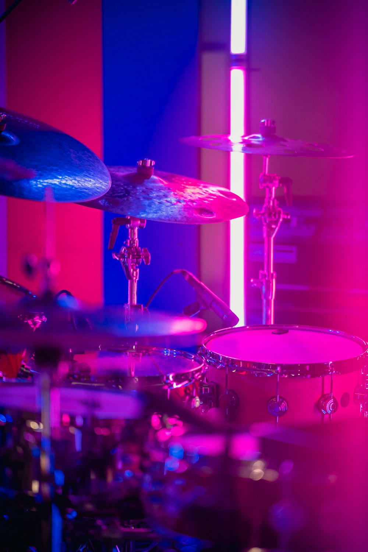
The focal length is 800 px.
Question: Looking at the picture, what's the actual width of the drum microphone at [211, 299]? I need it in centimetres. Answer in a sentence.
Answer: From the image, the width of the drum microphone at [211, 299] is estimated at 3.4 cm.

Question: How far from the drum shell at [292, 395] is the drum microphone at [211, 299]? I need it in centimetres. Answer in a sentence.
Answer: The actual distance between the drum microphone at [211, 299] and the drum shell at [292, 395] is close to 26.1 cm.

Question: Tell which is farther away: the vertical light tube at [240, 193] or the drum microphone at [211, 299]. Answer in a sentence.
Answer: Between the vertical light tube at [240, 193] and the drum microphone at [211, 299], the more distant from the lens is the vertical light tube.

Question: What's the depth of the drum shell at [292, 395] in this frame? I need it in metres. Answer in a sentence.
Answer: The z-distance from the camera to the drum shell at [292, 395] is 1.629 m.

